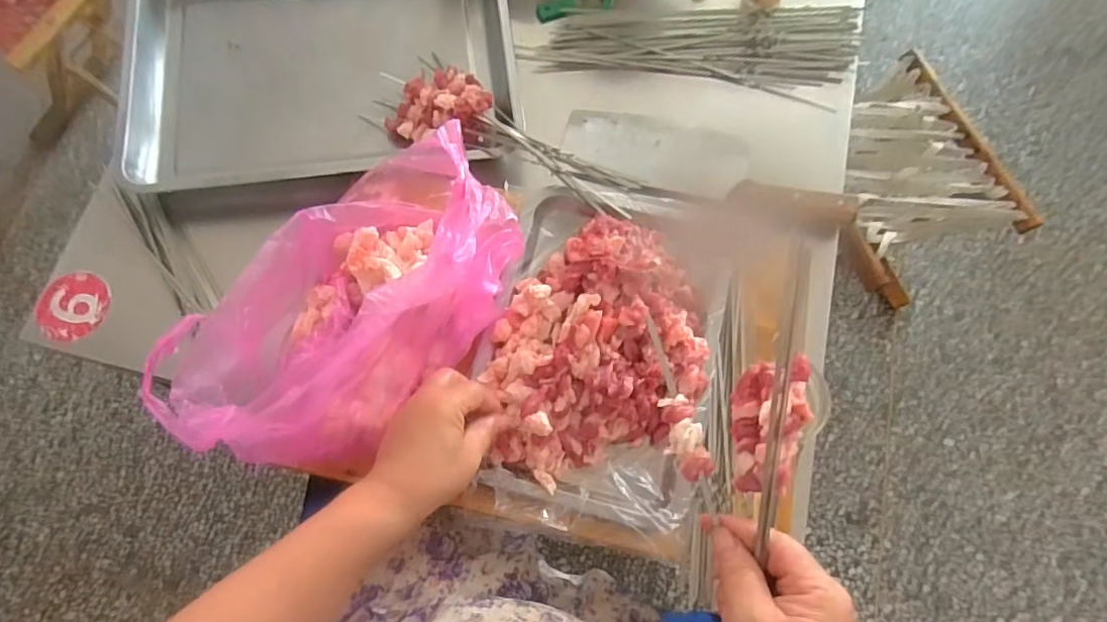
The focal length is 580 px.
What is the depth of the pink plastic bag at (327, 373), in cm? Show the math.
Edge pixels: (149, 412), (460, 124)
Physical span: about 35.7 cm
Span in pixels = sqrt((460 - 149)^2 + (412 - 124)^2) = 424 px
Depth = focal length * physical span / span in pixels = 580 * 35.7 / 424 = 48.8 cm
